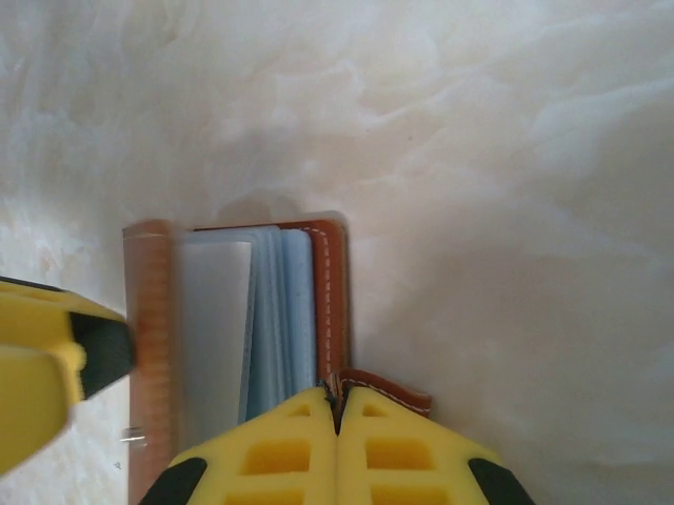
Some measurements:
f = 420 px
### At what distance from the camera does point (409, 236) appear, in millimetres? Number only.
94

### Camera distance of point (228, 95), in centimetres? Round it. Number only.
13

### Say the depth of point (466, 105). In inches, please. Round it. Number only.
3

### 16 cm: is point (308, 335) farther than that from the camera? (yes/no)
no

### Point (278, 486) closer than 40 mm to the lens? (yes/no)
no

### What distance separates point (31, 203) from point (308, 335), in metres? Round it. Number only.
0.20

